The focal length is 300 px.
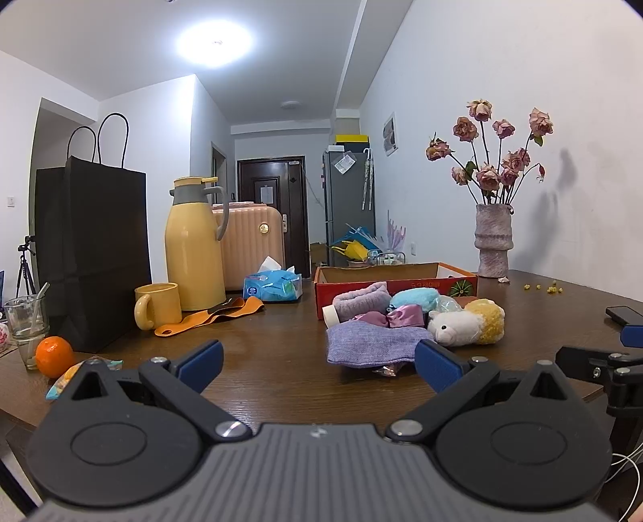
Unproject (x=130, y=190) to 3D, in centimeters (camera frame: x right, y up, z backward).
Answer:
(-39.8, 16.2, -52.4)

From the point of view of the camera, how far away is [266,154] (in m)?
4.898

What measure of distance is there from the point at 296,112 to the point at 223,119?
44.54 inches

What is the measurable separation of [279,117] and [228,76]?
5.167 ft

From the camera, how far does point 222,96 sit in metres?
3.382

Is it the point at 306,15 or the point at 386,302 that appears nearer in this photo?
the point at 386,302

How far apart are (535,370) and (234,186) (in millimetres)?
5158

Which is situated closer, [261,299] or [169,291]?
[169,291]

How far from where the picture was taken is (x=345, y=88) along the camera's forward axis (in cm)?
313.5

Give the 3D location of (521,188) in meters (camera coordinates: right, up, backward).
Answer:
(0.768, 0.306, -0.933)

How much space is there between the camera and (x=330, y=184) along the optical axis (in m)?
3.355

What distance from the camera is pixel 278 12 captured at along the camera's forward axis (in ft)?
5.854

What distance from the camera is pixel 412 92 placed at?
6.118 feet

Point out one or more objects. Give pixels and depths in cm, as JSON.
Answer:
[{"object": "rolled mauve towel", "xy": [359, 299], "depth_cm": 49.7}, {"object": "black paper bag", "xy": [93, 252], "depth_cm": 40.2}, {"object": "purple drawstring pouch", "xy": [371, 347], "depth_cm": 34.2}, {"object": "tissue pack", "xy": [273, 285], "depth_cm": 70.3}, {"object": "light blue plush", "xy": [416, 297], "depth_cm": 45.6}, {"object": "orange strap", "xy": [209, 319], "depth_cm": 56.7}]

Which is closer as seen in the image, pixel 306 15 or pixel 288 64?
pixel 306 15

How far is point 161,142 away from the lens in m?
2.692

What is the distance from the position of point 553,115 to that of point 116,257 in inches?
49.94

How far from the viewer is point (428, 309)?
0.438m
